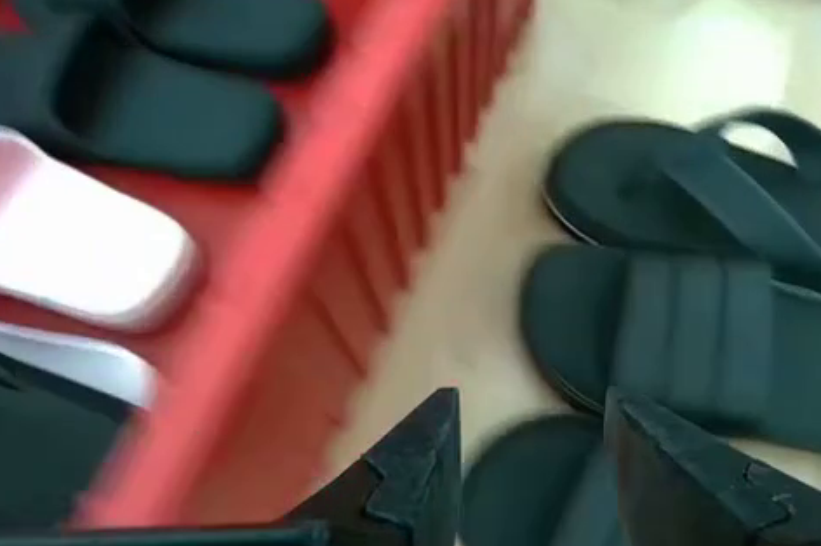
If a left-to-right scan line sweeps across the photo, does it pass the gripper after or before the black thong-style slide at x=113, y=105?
after
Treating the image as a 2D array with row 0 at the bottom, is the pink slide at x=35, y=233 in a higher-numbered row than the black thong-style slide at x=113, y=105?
no
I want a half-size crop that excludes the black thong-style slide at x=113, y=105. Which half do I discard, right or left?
left
